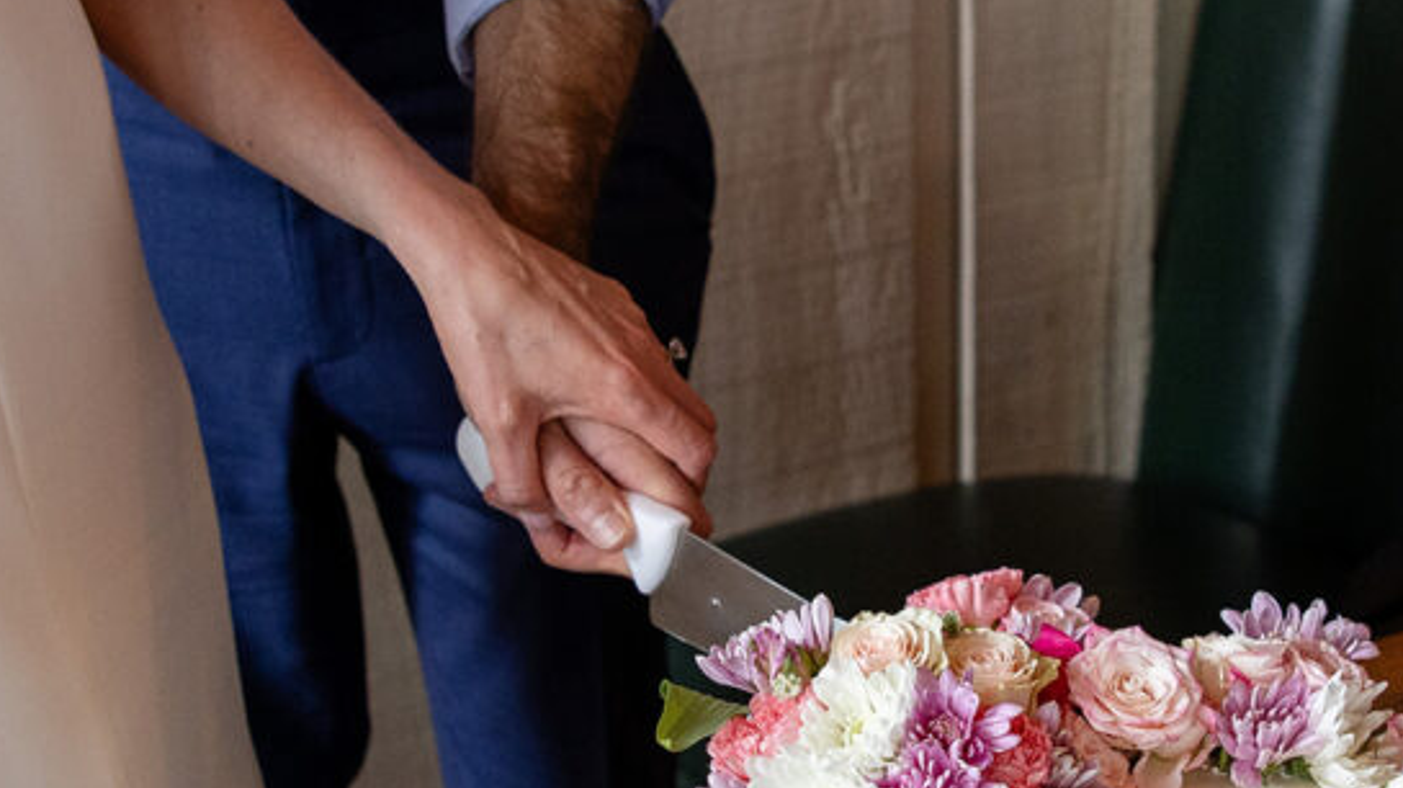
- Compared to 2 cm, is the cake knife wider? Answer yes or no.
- yes
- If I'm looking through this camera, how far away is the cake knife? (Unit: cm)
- 160 cm
